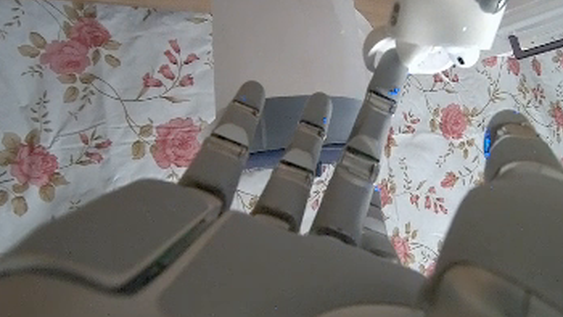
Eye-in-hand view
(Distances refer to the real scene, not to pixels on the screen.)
Prompt: What is the distance between the spot at column 240, row 20 and the spot at column 560, row 102, measured point to point? Answer in a sentence.
Response: My estimate is 978 mm.

Prompt: What's the distance to the spot at column 76, row 189 from the camera position? Tell me briefly.
Response: 645 mm from the camera.

Prompt: I'd like the distance from the camera to the spot at column 513, row 73. Answer in a sentence.
Response: The depth is 843 mm.

Prompt: For the log: distance between the spot at column 409, row 222 and the spot at column 92, row 97? Tell me briefly.
Response: Around 623 mm.

